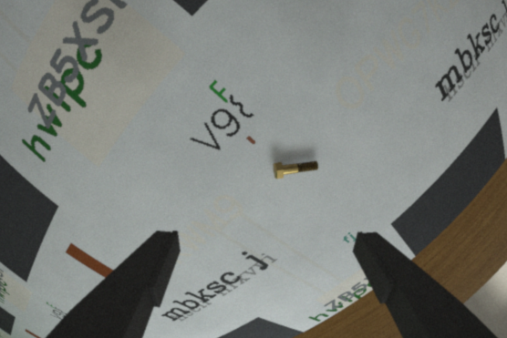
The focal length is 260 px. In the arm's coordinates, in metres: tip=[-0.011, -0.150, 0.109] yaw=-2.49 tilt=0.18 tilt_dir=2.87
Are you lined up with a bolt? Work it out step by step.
Bolt: pixel (293, 169)
Spot straight below the gripper: (252, 175)
Error right in the picture ≈ 0.023 m
Error up in the picture ≈ 0.007 m
Picture right, in the arm's axes = (cos(yaw), sin(yaw)) = (cos(-2.49), sin(-2.49)) = (-0.795, -0.606)
Picture up, in the arm's axes = (-sin(yaw), cos(yaw)) = (0.606, -0.795)
Move = error right × picture right + error up × picture up = 0.023 × (-0.795, -0.606) + 0.007 × (0.606, -0.795) = (-0.014, -0.020) m
Target = tip + move = (-0.011, -0.150) + (-0.014, -0.020) = (-0.025, -0.170) m
Length of the move = √((-0.014)² + (-0.020)²) = 0.024 m
Lined up (within 0.02 m)? 0.024 ≥ 0.02, so no
